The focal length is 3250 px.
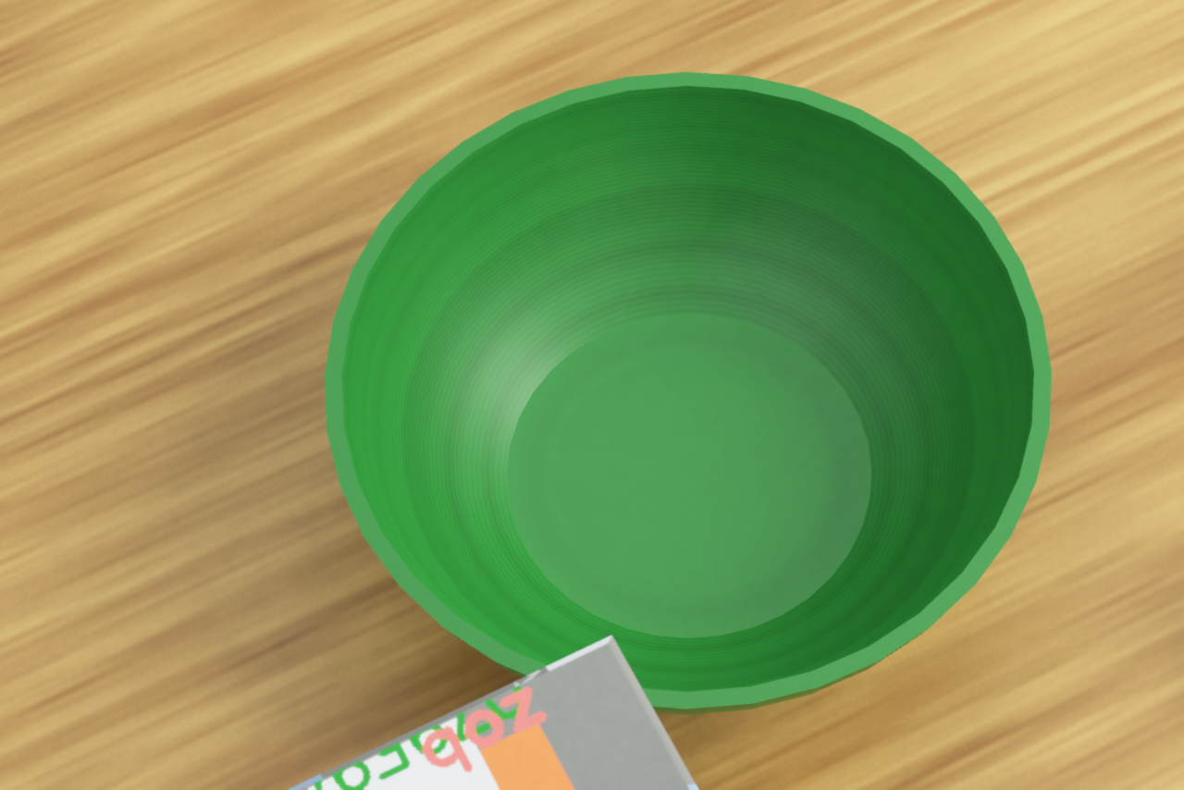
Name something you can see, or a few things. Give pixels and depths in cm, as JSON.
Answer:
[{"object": "bowl", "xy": [689, 388], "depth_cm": 59.5}]

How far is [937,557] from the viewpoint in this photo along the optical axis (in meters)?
0.559

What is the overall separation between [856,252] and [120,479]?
141 millimetres

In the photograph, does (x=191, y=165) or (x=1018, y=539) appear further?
(x=191, y=165)

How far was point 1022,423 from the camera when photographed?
1.813 ft

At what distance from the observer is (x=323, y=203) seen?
24.50 inches

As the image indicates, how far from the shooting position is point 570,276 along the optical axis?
598mm

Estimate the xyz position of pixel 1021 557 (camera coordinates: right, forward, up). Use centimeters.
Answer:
(7.7, 58.1, -2.9)

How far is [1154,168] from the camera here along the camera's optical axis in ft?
2.032

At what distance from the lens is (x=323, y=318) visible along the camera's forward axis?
610 mm

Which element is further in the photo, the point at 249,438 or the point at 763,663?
the point at 249,438

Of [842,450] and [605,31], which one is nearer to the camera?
[842,450]

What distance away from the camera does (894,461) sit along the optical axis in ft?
1.912

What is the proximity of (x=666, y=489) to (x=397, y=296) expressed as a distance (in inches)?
2.36

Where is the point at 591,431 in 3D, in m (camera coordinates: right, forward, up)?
(0.000, 0.592, -0.007)

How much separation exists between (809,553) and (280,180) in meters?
0.130

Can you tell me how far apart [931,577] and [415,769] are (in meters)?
0.300

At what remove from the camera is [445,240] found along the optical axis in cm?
58.2
